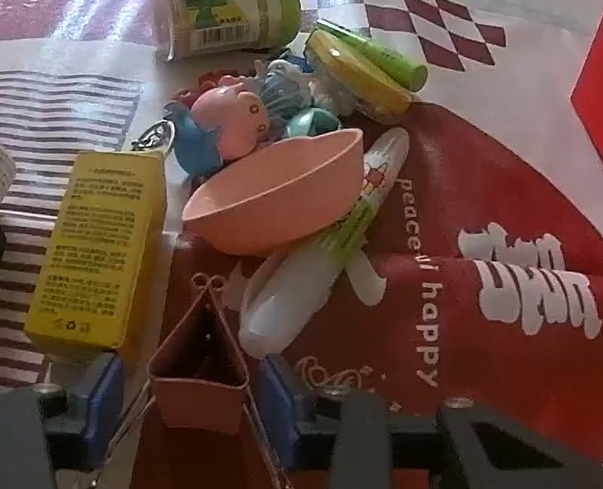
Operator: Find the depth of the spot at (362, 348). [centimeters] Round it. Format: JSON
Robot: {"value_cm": 20}
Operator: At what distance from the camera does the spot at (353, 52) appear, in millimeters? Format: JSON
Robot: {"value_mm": 285}
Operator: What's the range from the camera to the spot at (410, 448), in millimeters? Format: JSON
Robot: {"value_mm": 89}
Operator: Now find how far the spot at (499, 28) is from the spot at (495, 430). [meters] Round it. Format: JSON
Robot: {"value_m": 0.40}
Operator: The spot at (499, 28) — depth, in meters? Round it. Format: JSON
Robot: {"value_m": 0.41}
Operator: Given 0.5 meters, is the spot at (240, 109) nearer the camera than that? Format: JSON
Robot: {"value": true}
